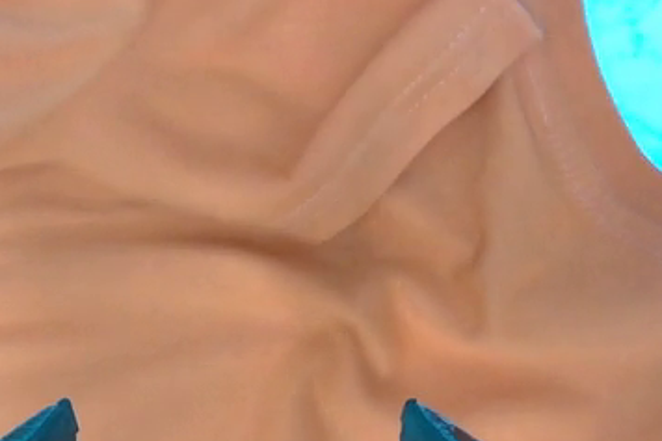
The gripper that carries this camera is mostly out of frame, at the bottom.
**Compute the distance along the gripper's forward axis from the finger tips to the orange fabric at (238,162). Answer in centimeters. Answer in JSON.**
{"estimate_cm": 13.3}

